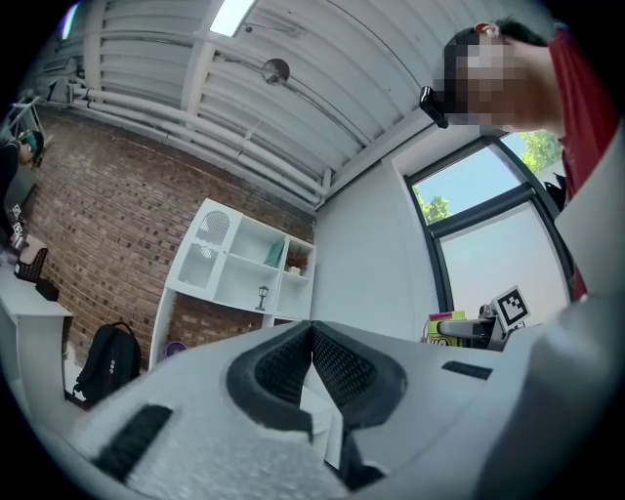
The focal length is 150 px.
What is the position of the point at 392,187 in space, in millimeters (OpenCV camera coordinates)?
(667, -523, 1107)

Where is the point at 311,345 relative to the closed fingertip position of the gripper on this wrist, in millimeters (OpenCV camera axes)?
(-9, 19, -10)

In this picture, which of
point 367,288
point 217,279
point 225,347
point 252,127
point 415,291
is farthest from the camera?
point 252,127

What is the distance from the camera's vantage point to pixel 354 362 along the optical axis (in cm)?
6.2

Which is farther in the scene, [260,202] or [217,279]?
[260,202]

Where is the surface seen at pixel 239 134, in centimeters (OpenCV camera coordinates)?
(-82.9, -130.0, 132.1)

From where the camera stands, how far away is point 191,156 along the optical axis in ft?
3.915

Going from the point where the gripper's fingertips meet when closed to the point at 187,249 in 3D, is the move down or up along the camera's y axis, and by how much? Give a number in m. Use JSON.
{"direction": "up", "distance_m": 0.049}

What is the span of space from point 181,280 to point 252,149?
4.002 ft

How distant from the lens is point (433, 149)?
103.2 centimetres

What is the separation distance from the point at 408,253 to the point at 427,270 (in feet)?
0.514

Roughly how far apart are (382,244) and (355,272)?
1.003 ft

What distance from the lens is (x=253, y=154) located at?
1.284 metres

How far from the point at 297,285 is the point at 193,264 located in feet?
2.938

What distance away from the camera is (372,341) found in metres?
0.075

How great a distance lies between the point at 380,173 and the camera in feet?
4.348

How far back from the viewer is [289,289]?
1361 mm

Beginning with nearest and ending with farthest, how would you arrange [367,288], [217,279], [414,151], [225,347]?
[225,347], [217,279], [367,288], [414,151]

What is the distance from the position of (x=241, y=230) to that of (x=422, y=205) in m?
1.701

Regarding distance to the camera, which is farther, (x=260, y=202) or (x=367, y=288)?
(x=260, y=202)

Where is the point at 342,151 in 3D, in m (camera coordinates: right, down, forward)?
(0.341, -1.132, 1.523)

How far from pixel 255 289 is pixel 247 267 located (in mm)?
213

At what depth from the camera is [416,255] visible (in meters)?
0.777

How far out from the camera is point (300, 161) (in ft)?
5.543

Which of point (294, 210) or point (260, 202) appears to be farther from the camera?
point (294, 210)

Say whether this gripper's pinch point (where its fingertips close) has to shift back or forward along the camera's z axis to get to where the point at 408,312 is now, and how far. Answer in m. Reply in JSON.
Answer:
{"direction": "forward", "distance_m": 0.612}

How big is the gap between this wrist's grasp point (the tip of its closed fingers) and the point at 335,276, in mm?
1250
